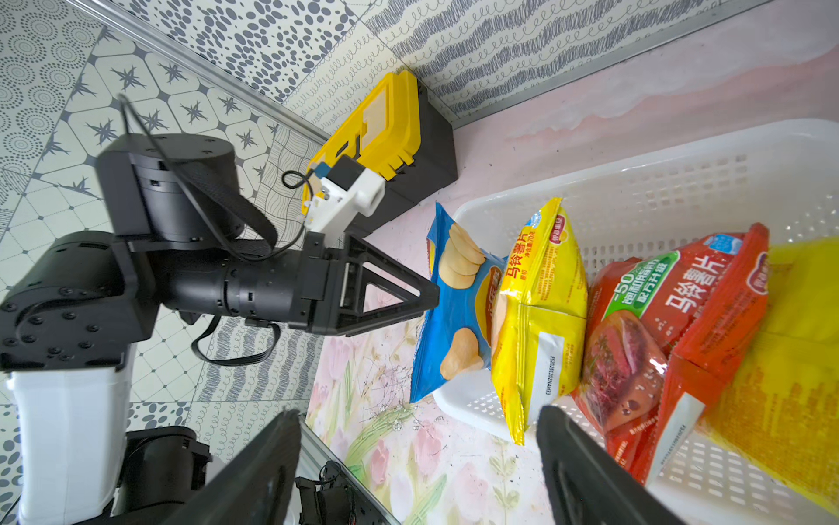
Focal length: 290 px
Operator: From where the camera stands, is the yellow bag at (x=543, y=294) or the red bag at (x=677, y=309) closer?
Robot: red bag
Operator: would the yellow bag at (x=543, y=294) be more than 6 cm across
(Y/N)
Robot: Y.
